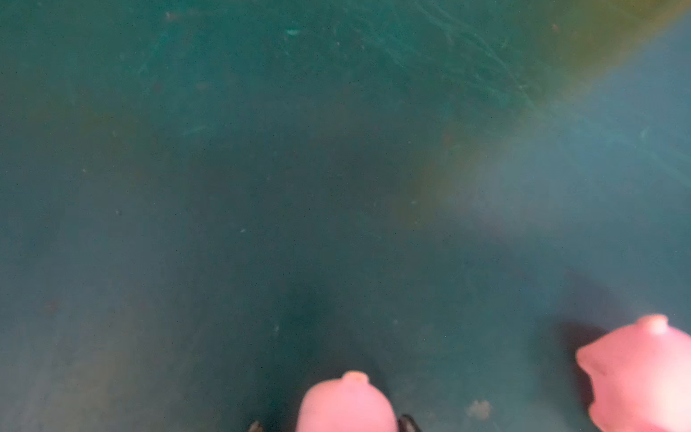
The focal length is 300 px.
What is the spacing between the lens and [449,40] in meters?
0.134

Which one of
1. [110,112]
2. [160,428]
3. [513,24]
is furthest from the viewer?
[513,24]

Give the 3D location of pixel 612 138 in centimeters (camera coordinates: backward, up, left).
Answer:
(-13.5, 2.9, -11.0)

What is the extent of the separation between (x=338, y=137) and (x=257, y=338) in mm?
74

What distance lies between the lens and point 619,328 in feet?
0.345

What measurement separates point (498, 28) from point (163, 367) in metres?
0.177

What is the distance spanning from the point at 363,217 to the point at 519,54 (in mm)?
95

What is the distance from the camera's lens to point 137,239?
9.7 cm

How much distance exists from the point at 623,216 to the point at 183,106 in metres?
0.175

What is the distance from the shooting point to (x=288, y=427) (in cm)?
9.0

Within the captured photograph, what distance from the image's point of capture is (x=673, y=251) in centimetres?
12.7

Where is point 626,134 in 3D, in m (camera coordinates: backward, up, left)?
(-0.136, 0.031, -0.116)

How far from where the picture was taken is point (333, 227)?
108mm

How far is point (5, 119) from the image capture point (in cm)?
10.0

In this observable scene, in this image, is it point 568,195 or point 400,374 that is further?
point 568,195

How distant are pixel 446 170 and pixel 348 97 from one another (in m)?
0.046

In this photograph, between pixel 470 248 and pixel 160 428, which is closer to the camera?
pixel 160 428

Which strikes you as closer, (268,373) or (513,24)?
(268,373)

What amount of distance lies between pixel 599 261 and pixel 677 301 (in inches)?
1.39

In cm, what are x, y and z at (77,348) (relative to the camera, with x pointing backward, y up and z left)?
(-8.6, -3.9, 8.5)

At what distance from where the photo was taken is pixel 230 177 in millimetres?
107

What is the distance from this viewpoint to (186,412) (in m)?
0.087

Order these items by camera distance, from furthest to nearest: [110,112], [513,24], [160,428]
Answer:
[513,24] > [110,112] > [160,428]
